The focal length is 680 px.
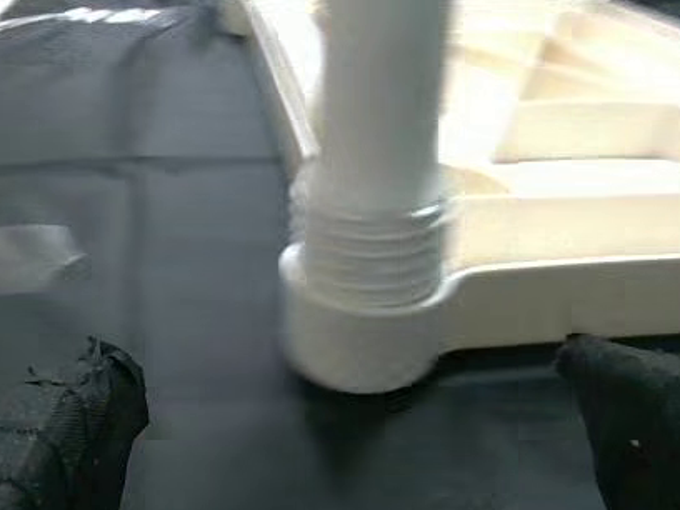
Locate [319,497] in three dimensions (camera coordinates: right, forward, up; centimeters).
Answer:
(-0.7, 20.4, -7.5)

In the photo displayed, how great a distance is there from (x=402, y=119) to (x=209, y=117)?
12.91 inches

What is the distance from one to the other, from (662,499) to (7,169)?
40.9cm

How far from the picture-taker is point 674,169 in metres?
0.394

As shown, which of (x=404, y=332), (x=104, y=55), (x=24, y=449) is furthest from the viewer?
(x=104, y=55)

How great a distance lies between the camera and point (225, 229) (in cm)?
34.9

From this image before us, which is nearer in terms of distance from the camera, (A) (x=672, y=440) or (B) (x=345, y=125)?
(A) (x=672, y=440)

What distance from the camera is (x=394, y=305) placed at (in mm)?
212

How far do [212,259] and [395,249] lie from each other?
143 millimetres

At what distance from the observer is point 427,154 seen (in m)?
0.197

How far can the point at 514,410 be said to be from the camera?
240mm

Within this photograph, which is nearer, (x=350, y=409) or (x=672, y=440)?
(x=672, y=440)

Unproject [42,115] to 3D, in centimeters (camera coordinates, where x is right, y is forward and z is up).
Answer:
(-21.4, 48.2, 10.0)

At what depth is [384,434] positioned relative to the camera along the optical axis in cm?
22.8

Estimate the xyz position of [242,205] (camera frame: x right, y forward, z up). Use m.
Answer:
(-0.055, 0.374, 0.027)

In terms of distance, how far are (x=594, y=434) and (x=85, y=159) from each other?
0.386m

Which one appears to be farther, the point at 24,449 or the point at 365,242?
the point at 365,242

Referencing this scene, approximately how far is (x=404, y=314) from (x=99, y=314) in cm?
13.9

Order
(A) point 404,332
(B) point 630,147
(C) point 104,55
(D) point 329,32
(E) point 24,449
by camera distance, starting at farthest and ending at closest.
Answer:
1. (C) point 104,55
2. (B) point 630,147
3. (A) point 404,332
4. (D) point 329,32
5. (E) point 24,449

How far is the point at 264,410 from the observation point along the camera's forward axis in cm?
23.5

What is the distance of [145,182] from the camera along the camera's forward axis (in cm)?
39.3

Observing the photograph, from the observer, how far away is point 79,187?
0.383 m

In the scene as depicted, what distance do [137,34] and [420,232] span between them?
583 millimetres
